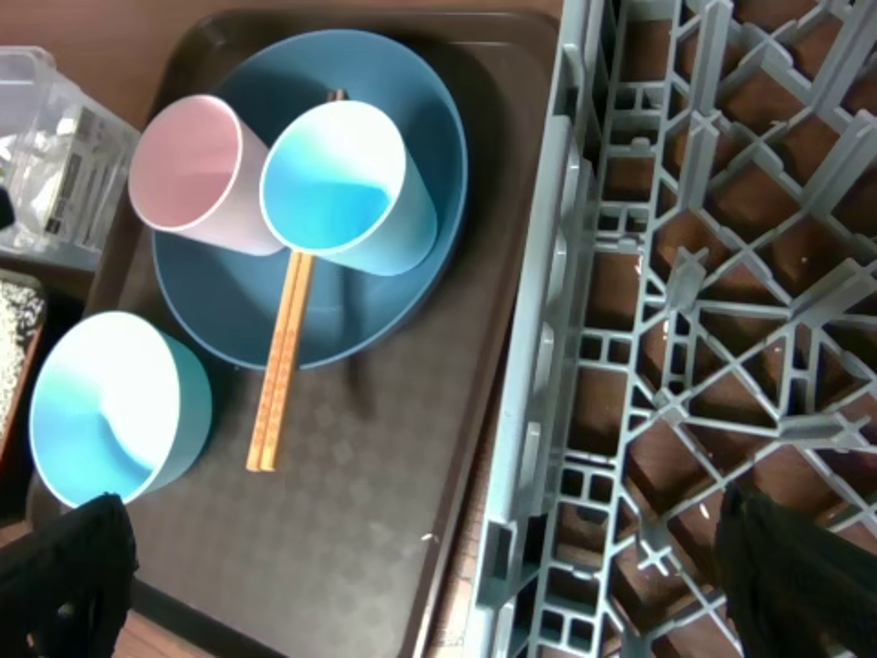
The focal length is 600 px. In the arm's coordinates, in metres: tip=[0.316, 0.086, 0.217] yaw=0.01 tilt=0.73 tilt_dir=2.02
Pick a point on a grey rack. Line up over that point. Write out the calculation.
Grey rack: pixel (638, 119)
Where the gripper would land: (567, 488)
Offset right in the image ≈ 0.046 m
Offset up in the image ≈ 0.187 m
Image right, in the arm's axes = (cos(yaw), sin(yaw)) = (cos(0.01), sin(0.01)) = (1.000, 0.010)
Image up, in the arm's axes = (-sin(yaw), cos(yaw)) = (-0.010, 1.000)
Move = offset right × image right + offset up × image up = 0.046 × (1.000, 0.010) + 0.187 × (-0.010, 1.000) = (0.044, 0.187) m
Goal = tip + move = (0.316, 0.086) + (0.044, 0.187) = (0.360, 0.273) m
Length of the move = √(0.044² + 0.187²) = 0.192 m
Already lined up (within 0.02 m)? 0.192 ≥ 0.02, so no
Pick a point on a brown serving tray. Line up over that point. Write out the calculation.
Brown serving tray: pixel (296, 551)
Where the gripper would land: (567, 488)
Offset right in the image ≈ -0.156 m
Offset up in the image ≈ -0.040 m
Image right, in the arm's axes = (cos(yaw), sin(yaw)) = (cos(0.01), sin(0.01)) = (1.000, 0.010)
Image up, in the arm's axes = (-sin(yaw), cos(yaw)) = (-0.010, 1.000)
Move = offset right × image right + offset up × image up = -0.156 × (1.000, 0.010) + (-0.040) × (-0.010, 1.000) = (-0.156, -0.042) m
Goal = tip + move = (0.316, 0.086) + (-0.156, -0.042) = (0.160, 0.044) m
Length of the move = √((-0.156)² + (-0.042)²) = 0.162 m
Already lined up (within 0.02 m)? 0.162 ≥ 0.02, so no
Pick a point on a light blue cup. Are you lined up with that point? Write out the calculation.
Light blue cup: pixel (121, 401)
Where the gripper would land: (567, 488)
Offset right in the image ≈ -0.299 m
Offset up in the image ≈ 0.050 m
Image right, in the arm's axes = (cos(yaw), sin(yaw)) = (cos(0.01), sin(0.01)) = (1.000, 0.010)
Image up, in the arm's axes = (-sin(yaw), cos(yaw)) = (-0.010, 1.000)
Move = offset right × image right + offset up × image up = -0.299 × (1.000, 0.010) + 0.050 × (-0.010, 1.000) = (-0.299, 0.047) m
Goal = tip + move = (0.316, 0.086) + (-0.299, 0.047) = (0.017, 0.133) m
Length of the move = √((-0.299)² + 0.047²) = 0.303 m
Lined up (within 0.02 m)? 0.303 ≥ 0.02, so no
